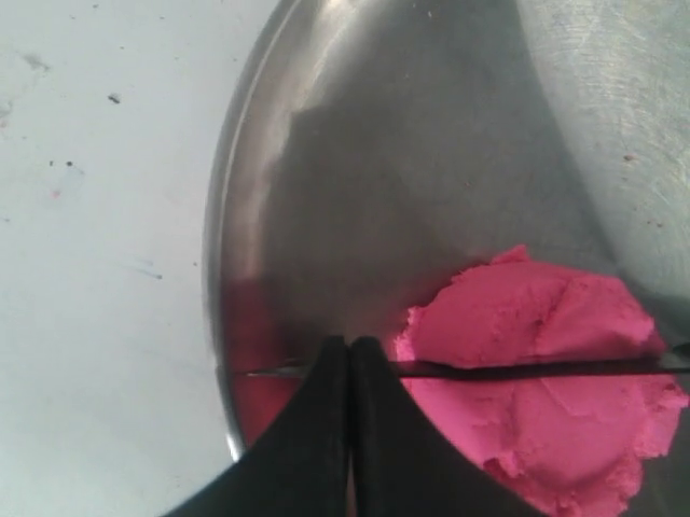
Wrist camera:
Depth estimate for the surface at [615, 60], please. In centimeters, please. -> Its depth is about 18.4 cm.
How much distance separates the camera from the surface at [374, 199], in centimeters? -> Estimated at 15.2 cm.
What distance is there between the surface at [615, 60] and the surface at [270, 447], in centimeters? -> Somewhere around 17.6 cm.
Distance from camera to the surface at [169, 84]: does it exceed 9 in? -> no
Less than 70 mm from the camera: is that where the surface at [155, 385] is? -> no
